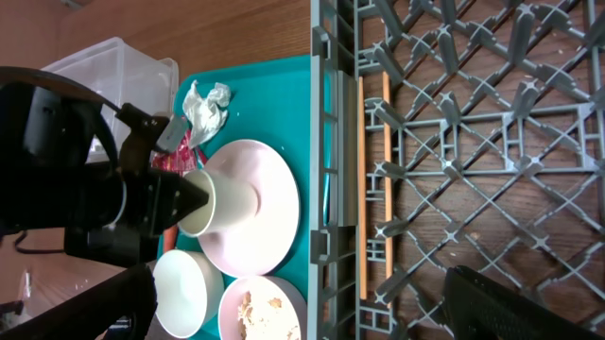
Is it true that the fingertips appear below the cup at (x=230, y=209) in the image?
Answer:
Yes.
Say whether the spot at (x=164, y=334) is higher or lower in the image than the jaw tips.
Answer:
Lower.
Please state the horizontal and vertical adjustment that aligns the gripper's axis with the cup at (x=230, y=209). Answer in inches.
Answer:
Left by 3.4 in / down by 5.1 in.
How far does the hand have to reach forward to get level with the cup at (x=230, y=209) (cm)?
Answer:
~24.8 cm.
